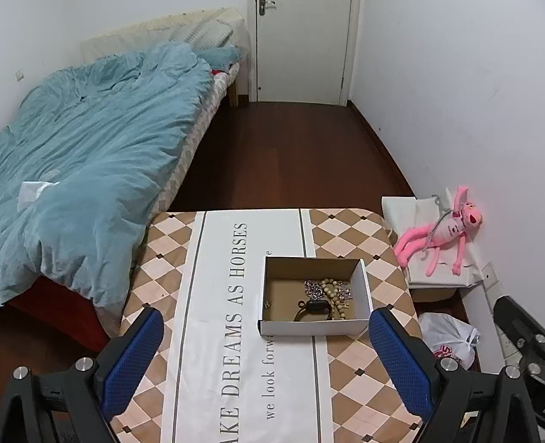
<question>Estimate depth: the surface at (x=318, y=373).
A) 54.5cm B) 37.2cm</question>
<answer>B)</answer>
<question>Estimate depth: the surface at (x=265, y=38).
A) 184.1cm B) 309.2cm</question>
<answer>A)</answer>
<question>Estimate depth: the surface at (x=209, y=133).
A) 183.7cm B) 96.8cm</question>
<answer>A)</answer>
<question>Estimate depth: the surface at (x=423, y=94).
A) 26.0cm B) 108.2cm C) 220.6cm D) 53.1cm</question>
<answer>B)</answer>
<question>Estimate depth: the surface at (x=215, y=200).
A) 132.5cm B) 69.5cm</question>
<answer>A)</answer>
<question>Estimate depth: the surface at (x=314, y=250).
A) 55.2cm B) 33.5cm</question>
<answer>A)</answer>
